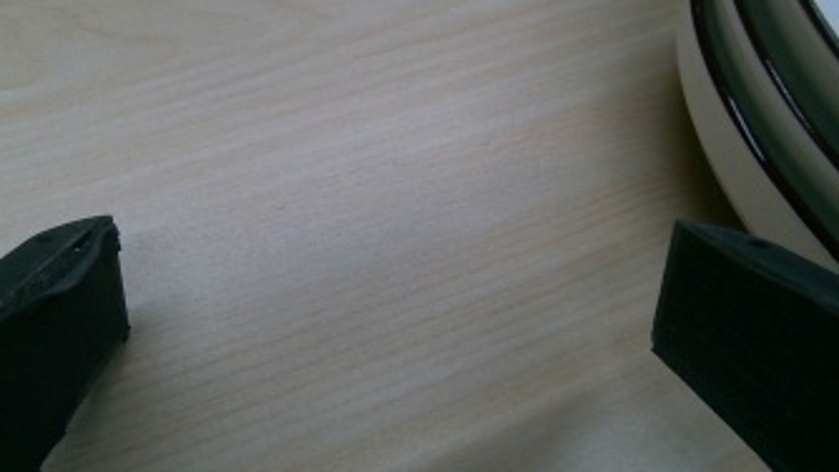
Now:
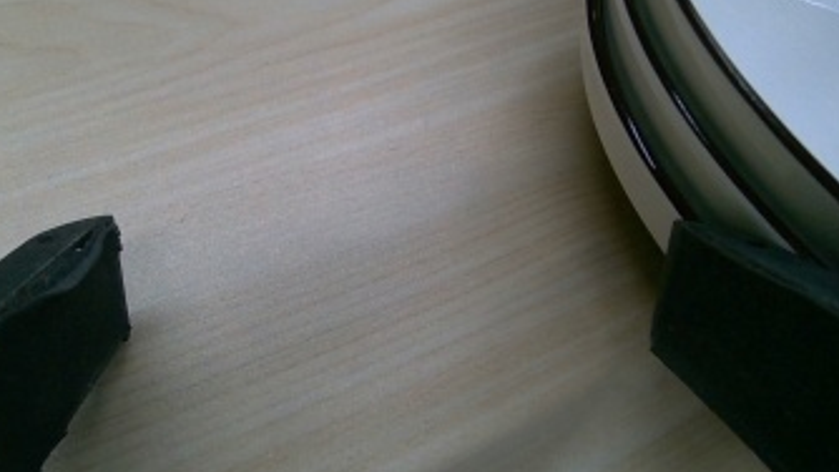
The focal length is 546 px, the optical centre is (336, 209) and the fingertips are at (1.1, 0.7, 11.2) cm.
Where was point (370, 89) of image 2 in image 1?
[457, 84]
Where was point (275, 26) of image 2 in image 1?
[362, 20]
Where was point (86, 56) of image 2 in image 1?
[184, 46]
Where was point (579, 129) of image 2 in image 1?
[670, 127]
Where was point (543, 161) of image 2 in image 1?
[632, 160]
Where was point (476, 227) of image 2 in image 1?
[564, 224]
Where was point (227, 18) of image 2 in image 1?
[315, 11]
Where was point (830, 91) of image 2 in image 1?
out of view
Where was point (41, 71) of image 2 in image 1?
[143, 60]
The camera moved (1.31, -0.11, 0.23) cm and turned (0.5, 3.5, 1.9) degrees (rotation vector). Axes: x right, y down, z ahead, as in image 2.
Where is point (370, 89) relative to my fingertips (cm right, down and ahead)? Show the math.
Match in image 1: (457, 84)
Lens distortion: small
Without the rotation = (457, 84) rotated by (-0.5, -3.5, -1.9) degrees = (418, 87)
Disparity in x = 418 - 370 = 48 px
Pixels from centre = 418 - 336 = 82 px
Depth = (focal length × move right - pixels from centre × move ahead) / disparity = (546 × 1.31 - 82 × 0.23) / 48 = (715.26 - 18.86) / 48 = 696.4 / 48 = 14.5 cm
Right of the camera = (x - centre x) × depth / focal length = (370 - 336) × 14.5 / 546 = 0.9 cm
Down from the camera = (y - centre y) × depth / focal length = (89 - 209) × 14.5 / 546 = -3.2 cm
Offset = (right, down, depth) - fingertips = (0.9, -3.2, 14.5) - (1.1, 0.7, 11.2) = (-0.2, -3.9, 3.3) cm
Between the fingers? no
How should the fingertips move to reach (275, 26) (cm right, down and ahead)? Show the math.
Match in image 1: (362, 20)
Lens distortion: small
Without the rotation = (362, 20) rotated by (-0.5, -3.5, -1.9) degrees = (322, 25)
Disparity in x = 322 - 275 = 47 px
Pixels from centre = 322 - 336 = -14 px
Depth = (focal length × move right - pixels from centre × move ahead) / disparity = (546 × 1.31 - (-14) × 0.23) / 47 = (715.26 - (-3.22)) / 47 = 718.48 / 47 = 15.3 cm
Right of the camera = (x - centre x) × depth / focal length = (275 - 336) × 15.3 / 546 = -1.7 cm
Down from the camera = (y - centre y) × depth / focal length = (26 - 209) × 15.3 / 546 = -5.1 cm
Offset = (right, down, depth) - fingertips = (-1.7, -5.1, 15.3) - (1.1, 0.7, 11.2) = (-2.8, -5.8, 4.1) cm
Between the fingers? no
